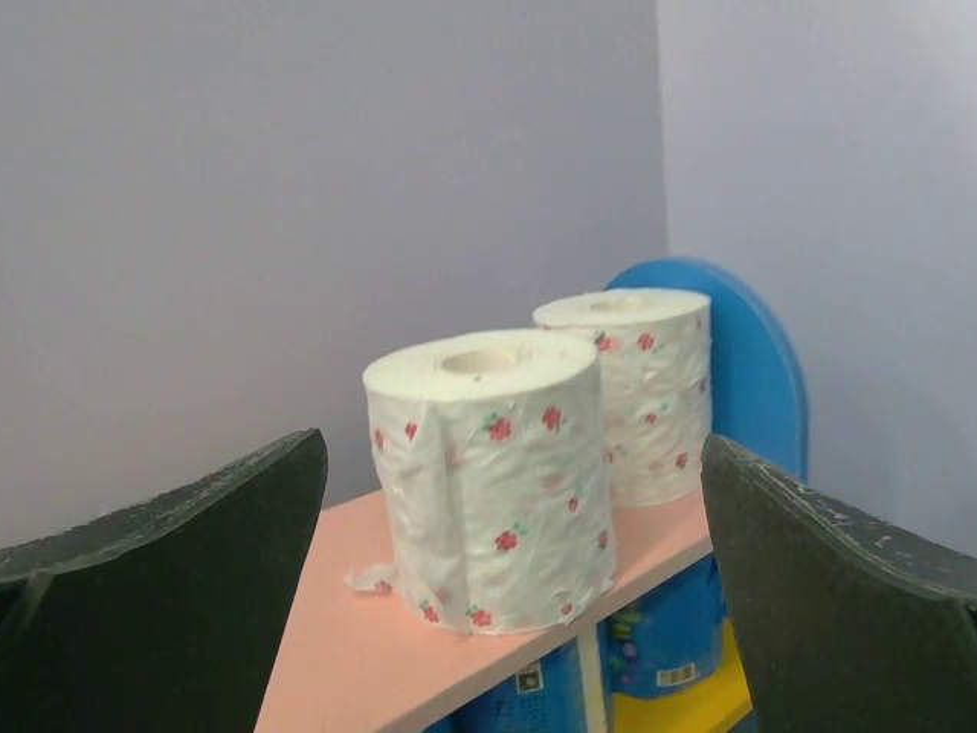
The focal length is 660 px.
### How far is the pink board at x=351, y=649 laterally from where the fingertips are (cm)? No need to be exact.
left 8 cm

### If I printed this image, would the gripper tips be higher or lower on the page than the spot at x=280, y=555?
higher

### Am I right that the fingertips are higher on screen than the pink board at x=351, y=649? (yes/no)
yes

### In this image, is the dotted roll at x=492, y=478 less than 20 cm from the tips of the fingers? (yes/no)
yes

